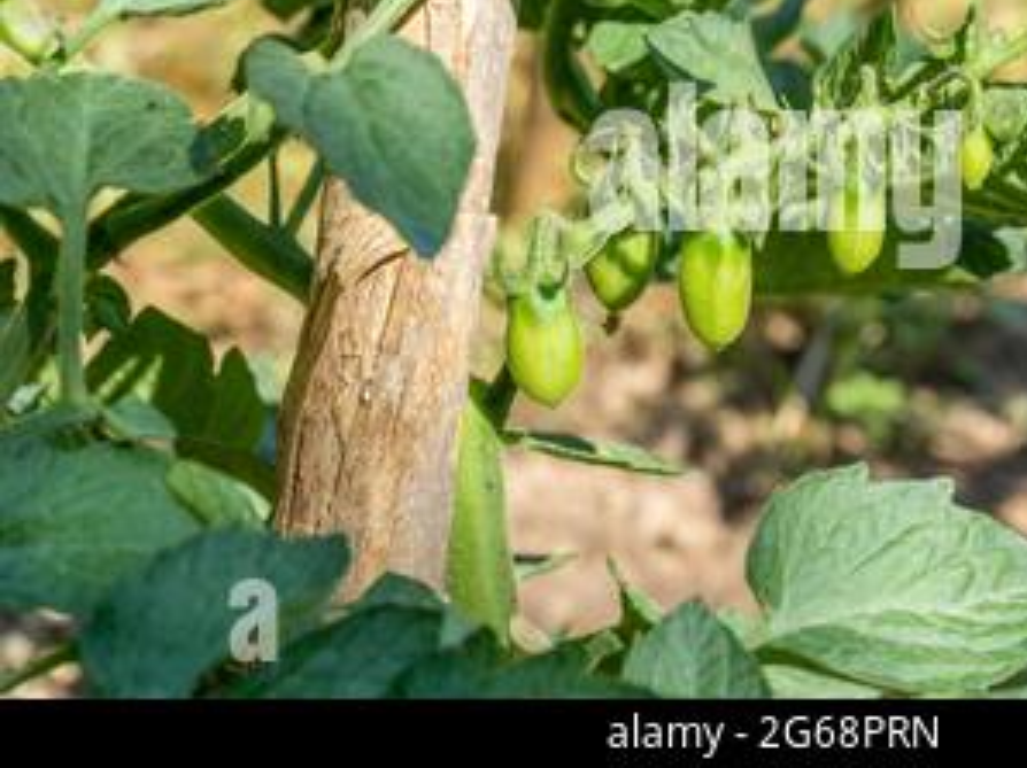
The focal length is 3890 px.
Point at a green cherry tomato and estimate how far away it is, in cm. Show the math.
Position in the image: (546, 346)
Edges: (539, 291), (553, 408)
Size in the image = sqrt((553 - 539)^2 + (408 - 291)^2) = 118 px
True size ≈ 2.5 cm
Depth = focal length * true size / size in the image = 3890 * 2.5 / 118 = 82.4 cm
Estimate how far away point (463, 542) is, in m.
0.854
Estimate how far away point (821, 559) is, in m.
0.824
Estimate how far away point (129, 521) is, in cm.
74.0
